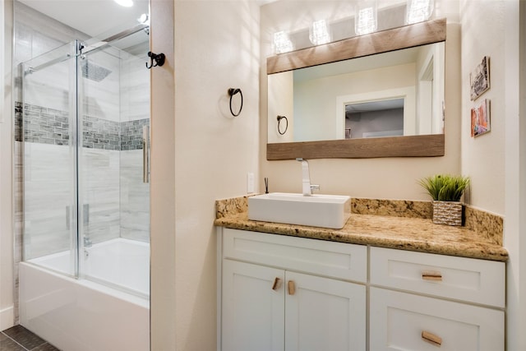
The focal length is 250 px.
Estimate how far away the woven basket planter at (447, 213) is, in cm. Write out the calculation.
Edges: (432, 213), (462, 213)
Real size ≈ 15.1 cm
Apparent size = 462 - 432 = 30 px
Depth = focal length * real size / apparent size = 250 * 15.1 / 30 = 125.8 cm
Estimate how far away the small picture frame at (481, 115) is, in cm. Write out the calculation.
Edges: (483, 100), (483, 134)
Real size ≈ 15.1 cm
Apparent size = 134 - 100 = 34 px
Depth = focal length * real size / apparent size = 250 * 15.1 / 34 = 111.0 cm
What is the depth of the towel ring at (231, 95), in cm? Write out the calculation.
Edges: (233, 88), (236, 116)
Real size ≈ 17.5 cm
Apparent size = sqrt((236 - 233)^2 + (116 - 88)^2) = 28 px
Depth = focal length * real size / apparent size = 250 * 17.5 / 28 = 156.2 cm
